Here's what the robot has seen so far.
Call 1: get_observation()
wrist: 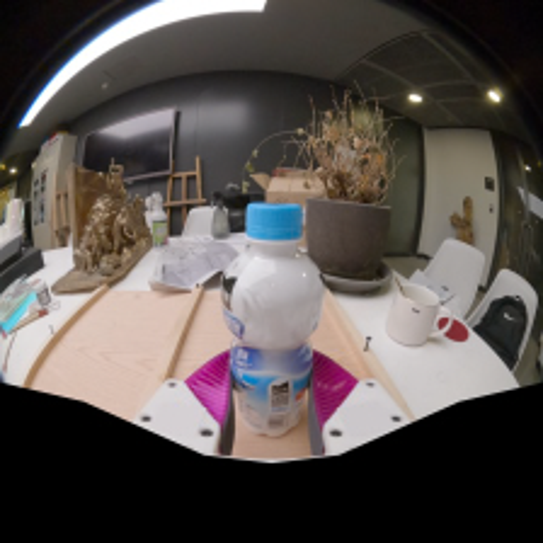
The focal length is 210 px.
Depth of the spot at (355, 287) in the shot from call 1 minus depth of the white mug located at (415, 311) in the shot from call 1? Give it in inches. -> Along the optical axis, the spot at (355, 287) in the shot from call 1 is offset behind the white mug located at (415, 311) in the shot from call 1 by 6.7 in.
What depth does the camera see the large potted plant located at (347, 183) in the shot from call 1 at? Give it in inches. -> From where the picture was taken, the large potted plant located at (347, 183) in the shot from call 1 is about 18.1 in away.
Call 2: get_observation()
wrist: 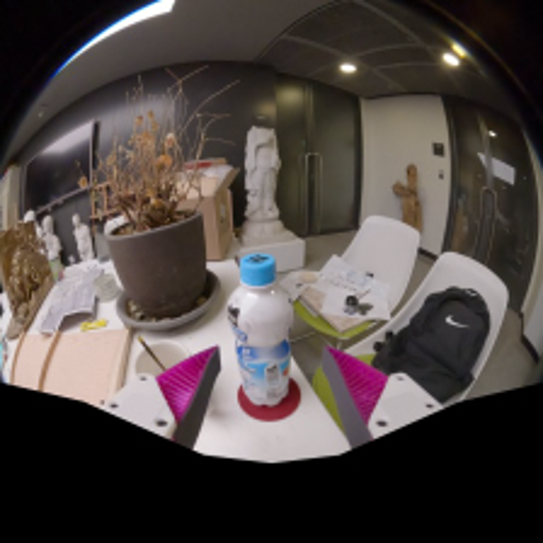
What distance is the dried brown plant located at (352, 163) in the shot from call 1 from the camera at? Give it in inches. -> The z-distance from the camera to the dried brown plant located at (352, 163) in the shot from call 1 is 17.8 in.
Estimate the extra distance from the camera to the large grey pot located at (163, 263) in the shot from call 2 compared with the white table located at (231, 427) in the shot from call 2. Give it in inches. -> From the camera, the large grey pot located at (163, 263) in the shot from call 2 is more distant than the white table located at (231, 427) in the shot from call 2 by 5.0 in.
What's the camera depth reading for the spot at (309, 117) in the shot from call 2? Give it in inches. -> The spot at (309, 117) in the shot from call 2 has a depth from the camera of 99.1 in.
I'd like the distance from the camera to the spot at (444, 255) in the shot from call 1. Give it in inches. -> The z-distance from the camera to the spot at (444, 255) in the shot from call 1 is 40.3 in.
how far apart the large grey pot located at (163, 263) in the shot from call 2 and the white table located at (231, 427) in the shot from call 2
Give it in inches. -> The Euclidean distance from the large grey pot located at (163, 263) in the shot from call 2 to the white table located at (231, 427) in the shot from call 2 measures 11.5 in.
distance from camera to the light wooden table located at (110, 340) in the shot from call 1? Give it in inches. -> Seen from the camera, the light wooden table located at (110, 340) in the shot from call 1 lies at a depth of 10.4 in.
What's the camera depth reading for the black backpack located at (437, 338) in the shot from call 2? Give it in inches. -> From where the picture was taken, the black backpack located at (437, 338) in the shot from call 2 is about 18.2 in away.
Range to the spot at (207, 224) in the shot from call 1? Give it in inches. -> The z-distance from the camera to the spot at (207, 224) in the shot from call 1 is 68.2 in.
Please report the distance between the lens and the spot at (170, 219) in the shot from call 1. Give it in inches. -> The camera is separated from the spot at (170, 219) in the shot from call 1 by 91.4 in.
